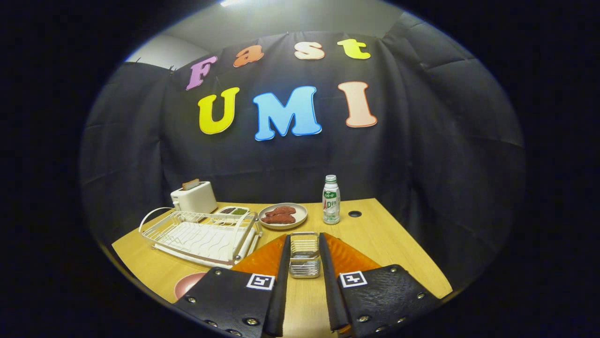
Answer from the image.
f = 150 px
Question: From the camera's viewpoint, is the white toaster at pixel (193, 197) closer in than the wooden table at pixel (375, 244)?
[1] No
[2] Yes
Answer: [1]

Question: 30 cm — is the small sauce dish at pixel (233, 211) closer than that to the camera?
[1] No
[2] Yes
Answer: [1]

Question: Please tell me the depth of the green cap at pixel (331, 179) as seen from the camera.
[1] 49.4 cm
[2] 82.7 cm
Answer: [1]

